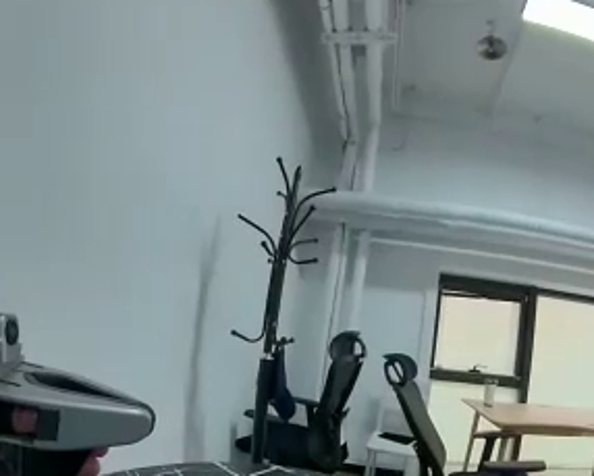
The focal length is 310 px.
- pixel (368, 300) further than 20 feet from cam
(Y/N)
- N
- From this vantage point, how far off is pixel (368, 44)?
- Maybe 5.9 feet.
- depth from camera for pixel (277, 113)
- It's about 6.5 feet away.
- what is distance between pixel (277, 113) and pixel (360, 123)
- About 2.8 feet.
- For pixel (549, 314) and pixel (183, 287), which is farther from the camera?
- Pixel (549, 314) is farther.
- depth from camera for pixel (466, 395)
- It's roughly 6.9 feet from the lens.
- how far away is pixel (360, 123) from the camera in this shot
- I'd say 8.4 feet.
